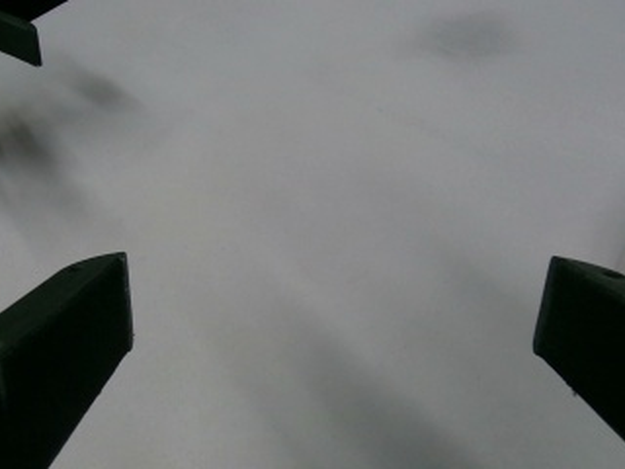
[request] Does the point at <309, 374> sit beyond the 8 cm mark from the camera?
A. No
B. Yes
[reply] B.
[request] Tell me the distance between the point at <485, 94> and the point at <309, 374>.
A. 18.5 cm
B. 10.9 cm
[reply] A.
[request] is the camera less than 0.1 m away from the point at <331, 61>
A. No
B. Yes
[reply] A.
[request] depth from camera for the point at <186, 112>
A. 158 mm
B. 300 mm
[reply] B.
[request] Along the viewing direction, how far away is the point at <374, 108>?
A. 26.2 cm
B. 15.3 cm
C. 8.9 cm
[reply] A.
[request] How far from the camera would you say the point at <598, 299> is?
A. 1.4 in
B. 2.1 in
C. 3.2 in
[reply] C.
